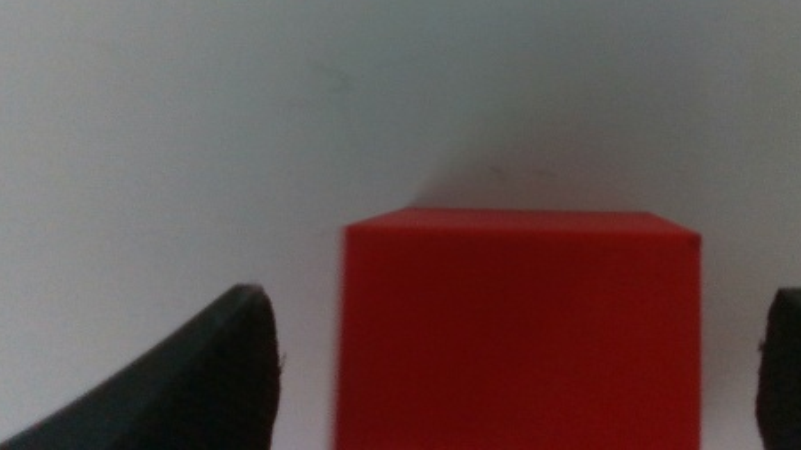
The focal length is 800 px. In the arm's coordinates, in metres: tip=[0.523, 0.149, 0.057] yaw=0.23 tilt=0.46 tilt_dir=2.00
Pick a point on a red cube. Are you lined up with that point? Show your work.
Red cube: at (520, 313)
Going straight down, the gripper lands at: (520, 342)
Error right in the image ≈ 0.000 m
Error up in the image ≈ 0.004 m
Image right, in the arm's axes = (cos(yaw), sin(yaw)) = (cos(0.23), sin(0.23)) = (0.974, 0.228)
Image up, in the arm's axes = (-sin(yaw), cos(yaw)) = (-0.228, 0.974)
Move = error right · image right + error up · image up = 0.000 · (0.974, 0.228) + 0.004 · (-0.228, 0.974) = (-0.001, 0.004) m
New position = tip + move = (0.523, 0.149) + (-0.001, 0.004) = (0.522, 0.153) m
Distance to move = √((-0.001)² + 0.004²) = 0.004 m
Lined up (within 0.02 m)? 0.004 < 0.02, so yes
